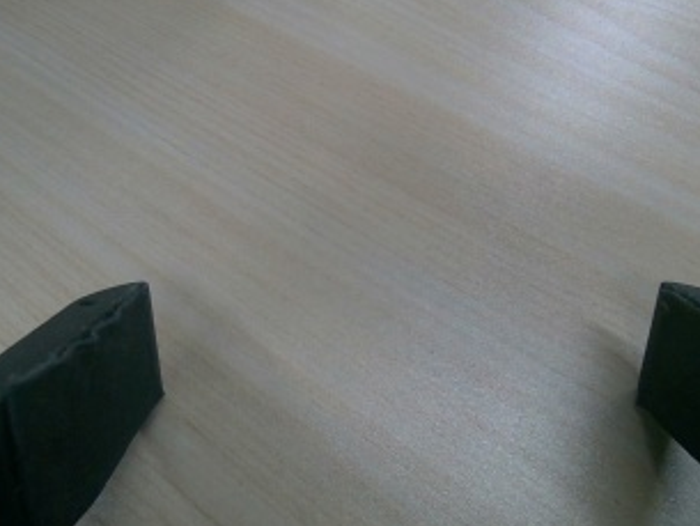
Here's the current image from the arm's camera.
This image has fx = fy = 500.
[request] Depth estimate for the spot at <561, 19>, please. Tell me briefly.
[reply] The distance between the lens and the spot at <561, 19> is 14.5 centimeters.
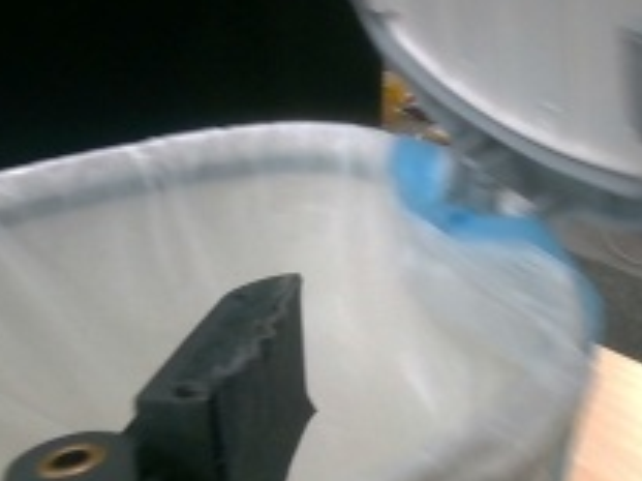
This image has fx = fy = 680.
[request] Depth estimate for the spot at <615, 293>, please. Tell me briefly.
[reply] The distance between the lens and the spot at <615, 293> is 145.3 centimeters.
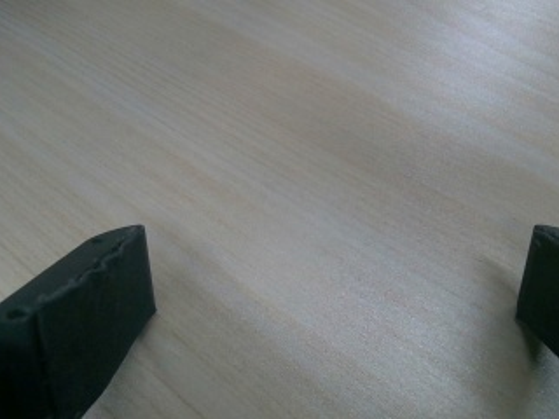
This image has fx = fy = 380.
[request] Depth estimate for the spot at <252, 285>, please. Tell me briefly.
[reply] The distance between the lens and the spot at <252, 285> is 10.2 centimeters.
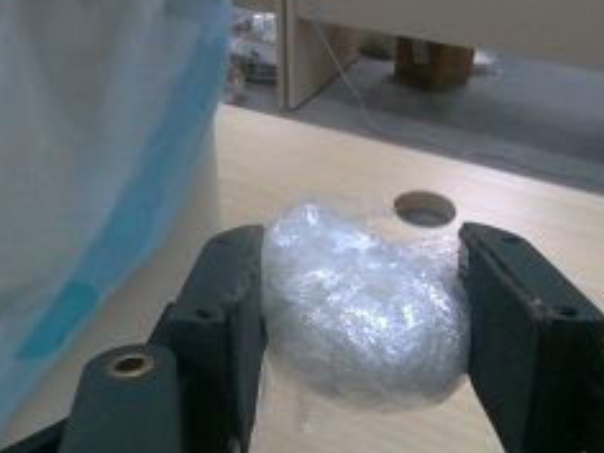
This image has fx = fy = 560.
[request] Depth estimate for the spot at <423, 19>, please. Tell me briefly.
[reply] The distance between the lens and the spot at <423, 19> is 147.8 centimeters.
